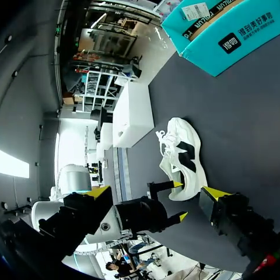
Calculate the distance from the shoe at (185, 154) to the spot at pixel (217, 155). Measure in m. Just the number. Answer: 0.1
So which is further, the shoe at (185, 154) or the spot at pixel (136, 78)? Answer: spot at pixel (136, 78)
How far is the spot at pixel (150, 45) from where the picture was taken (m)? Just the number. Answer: 2.6
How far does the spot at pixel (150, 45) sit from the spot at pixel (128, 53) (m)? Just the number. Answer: 2.3
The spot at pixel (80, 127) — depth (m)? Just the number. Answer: 4.7
